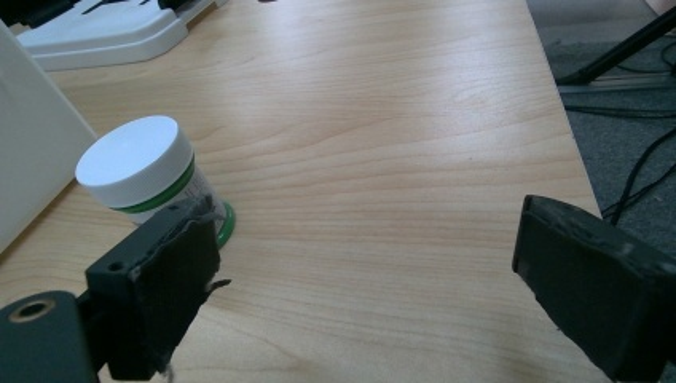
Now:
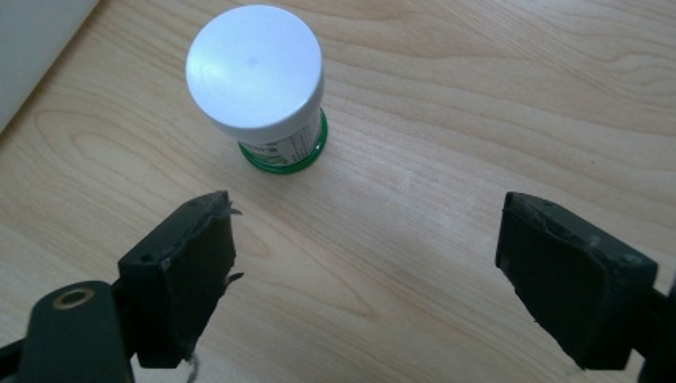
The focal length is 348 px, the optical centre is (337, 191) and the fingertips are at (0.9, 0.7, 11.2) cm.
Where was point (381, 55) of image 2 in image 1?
[274, 155]
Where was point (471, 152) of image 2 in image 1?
[362, 188]
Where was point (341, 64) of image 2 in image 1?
[243, 171]
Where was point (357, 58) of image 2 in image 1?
[255, 163]
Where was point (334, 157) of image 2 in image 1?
[240, 234]
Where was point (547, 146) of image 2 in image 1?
[426, 161]
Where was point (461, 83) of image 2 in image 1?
[340, 150]
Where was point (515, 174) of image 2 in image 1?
[407, 190]
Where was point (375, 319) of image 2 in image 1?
[307, 369]
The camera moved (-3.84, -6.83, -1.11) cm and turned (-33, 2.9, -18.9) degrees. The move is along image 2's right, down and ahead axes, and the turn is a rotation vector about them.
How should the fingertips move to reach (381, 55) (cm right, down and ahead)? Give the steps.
Match in image 1: (274, 155)
Lens distortion: small
With the camera's turn undone = (274, 155) rotated by (33, -2.9, 18.9) degrees = (294, -119)
Parallax in y = -119 - 55 = -174 px
Pixels from centre = -119 - 191 = -310 px
Depth = (focal length × move down - pixels from centre × move ahead) / parallax = (348 × (-6.83) - (-310) × (-1.11)) / (-174) = (-2376.84 - 344.1) / (-174) = -2720.94 / (-174) = 15.6 cm
Right of the camera = (x - centre x) × depth / focal length = (381 - 337) × 15.6 / 348 = 2.0 cm
Down from the camera = (y - centre y) × depth / focal length = (55 - 191) × 15.6 / 348 = -6.1 cm
Offset = (right, down, depth) - fingertips = (2.0, -6.1, 15.6) - (0.9, 0.7, 11.2) = (1.1, -6.8, 4.4) cm
Is that point where the fingertips would close? no
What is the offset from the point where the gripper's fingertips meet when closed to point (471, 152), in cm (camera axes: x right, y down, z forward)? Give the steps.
Match in image 1: (362, 188)
Lens distortion: small
With the camera's turn undone = (362, 188) rotated by (33, -2.9, 18.9) degrees = (385, -27)
Parallax in y = -27 - 152 = -179 px
Pixels from centre = -27 - 191 = -218 px
Depth = (focal length × move down - pixels from centre × move ahead) / parallax = (348 × (-6.83) - (-218) × (-1.11)) / (-179) = (-2376.84 - 241.98) / (-179) = -2618.82 / (-179) = 14.6 cm
Right of the camera = (x - centre x) × depth / focal length = (471 - 337) × 14.6 / 348 = 5.6 cm
Down from the camera = (y - centre y) × depth / focal length = (152 - 191) × 14.6 / 348 = -1.6 cm
Offset = (right, down, depth) - fingertips = (5.6, -1.6, 14.6) - (0.9, 0.7, 11.2) = (4.7, -2.3, 3.4) cm
Is that point where the fingertips would close? no
